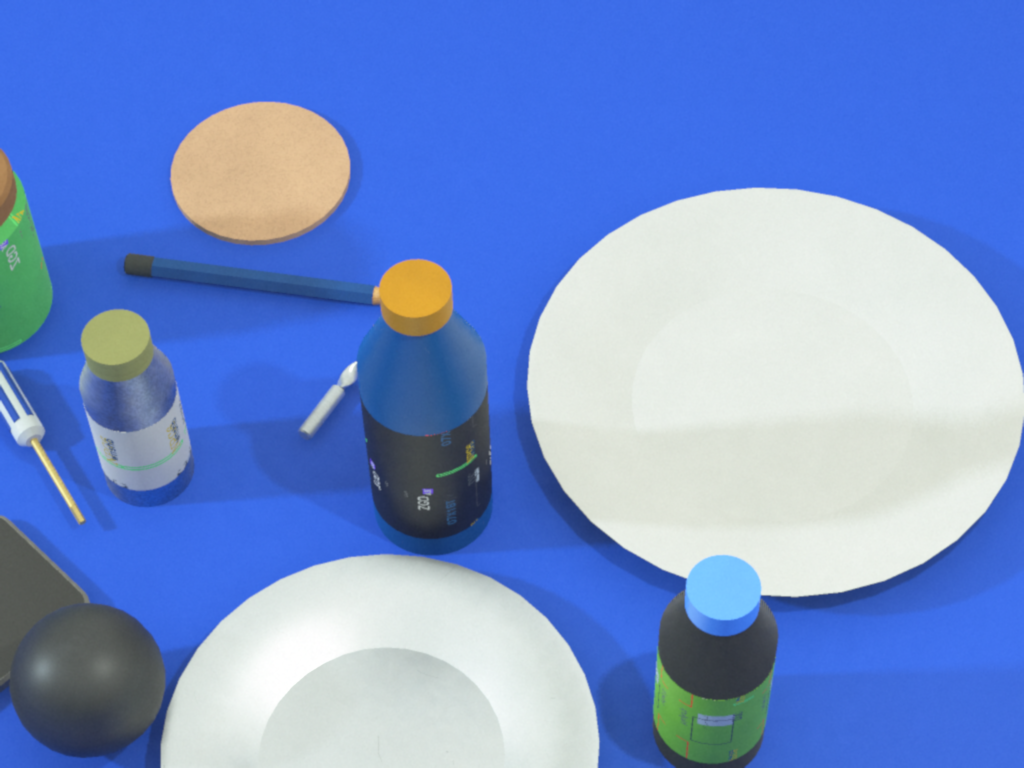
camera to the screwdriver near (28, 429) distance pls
About 1146mm
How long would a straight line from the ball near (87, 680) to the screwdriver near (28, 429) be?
About 174mm
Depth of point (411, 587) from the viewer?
About 1094mm
